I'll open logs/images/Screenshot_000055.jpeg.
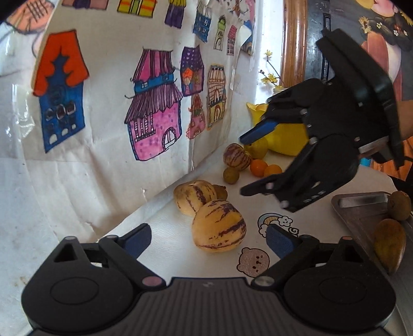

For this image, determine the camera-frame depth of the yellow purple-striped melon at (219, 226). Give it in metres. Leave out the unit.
0.164
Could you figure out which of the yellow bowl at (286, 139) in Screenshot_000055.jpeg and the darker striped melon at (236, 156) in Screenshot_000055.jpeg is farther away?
yellow bowl
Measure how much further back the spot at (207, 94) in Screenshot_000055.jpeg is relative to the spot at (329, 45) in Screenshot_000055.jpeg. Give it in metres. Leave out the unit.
0.154
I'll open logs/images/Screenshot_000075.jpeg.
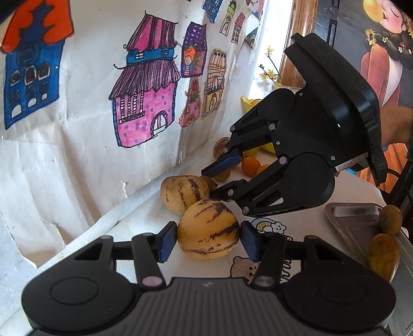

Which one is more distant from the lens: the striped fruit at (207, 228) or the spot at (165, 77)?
spot at (165, 77)
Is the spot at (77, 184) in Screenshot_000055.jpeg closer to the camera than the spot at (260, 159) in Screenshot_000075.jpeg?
yes
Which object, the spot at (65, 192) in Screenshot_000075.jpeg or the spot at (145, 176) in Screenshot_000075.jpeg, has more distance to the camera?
spot at (145, 176) in Screenshot_000075.jpeg
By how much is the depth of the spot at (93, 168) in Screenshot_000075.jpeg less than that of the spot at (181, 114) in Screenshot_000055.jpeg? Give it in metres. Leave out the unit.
0.100
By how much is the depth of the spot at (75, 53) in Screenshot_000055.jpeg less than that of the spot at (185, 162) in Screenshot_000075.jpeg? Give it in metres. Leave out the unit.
0.186
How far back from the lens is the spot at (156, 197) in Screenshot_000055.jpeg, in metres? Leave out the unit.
0.220
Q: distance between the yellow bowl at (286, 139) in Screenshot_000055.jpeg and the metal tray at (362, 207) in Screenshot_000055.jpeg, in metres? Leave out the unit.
0.215
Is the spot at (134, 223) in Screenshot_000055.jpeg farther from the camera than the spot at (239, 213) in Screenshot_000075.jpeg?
no
